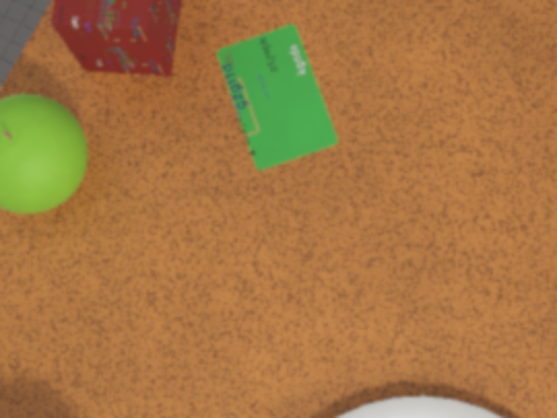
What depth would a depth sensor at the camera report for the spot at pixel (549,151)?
0.680 meters
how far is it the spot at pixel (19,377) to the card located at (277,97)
0.235 meters
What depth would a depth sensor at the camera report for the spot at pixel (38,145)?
0.640 meters
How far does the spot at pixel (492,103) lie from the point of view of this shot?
0.690 meters
